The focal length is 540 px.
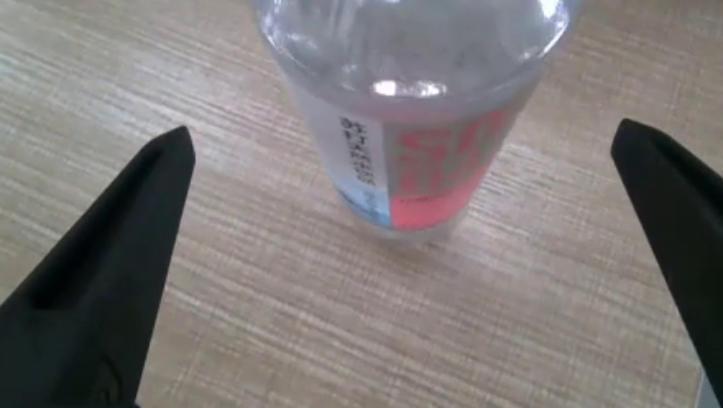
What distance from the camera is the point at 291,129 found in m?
0.244

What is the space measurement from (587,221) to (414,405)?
0.348 ft

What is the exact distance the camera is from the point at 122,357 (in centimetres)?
8.3

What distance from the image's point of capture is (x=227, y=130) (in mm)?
245

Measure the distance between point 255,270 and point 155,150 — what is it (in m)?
0.135

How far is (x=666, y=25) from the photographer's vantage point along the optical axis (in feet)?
0.798

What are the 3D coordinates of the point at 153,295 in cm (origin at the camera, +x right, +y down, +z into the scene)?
(-3.7, 1.6, 9.6)

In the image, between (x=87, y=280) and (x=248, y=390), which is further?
(x=248, y=390)

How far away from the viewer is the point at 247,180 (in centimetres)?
24.0

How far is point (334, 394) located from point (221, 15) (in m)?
0.182

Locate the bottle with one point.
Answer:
(408,56)

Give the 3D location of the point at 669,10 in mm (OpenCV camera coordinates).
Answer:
(144, -90, 244)

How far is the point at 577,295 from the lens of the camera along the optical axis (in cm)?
22.6

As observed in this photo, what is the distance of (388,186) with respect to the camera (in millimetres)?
127

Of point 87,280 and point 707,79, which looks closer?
point 87,280

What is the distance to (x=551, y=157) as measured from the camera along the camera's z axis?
238 millimetres

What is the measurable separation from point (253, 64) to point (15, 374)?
8.06 inches
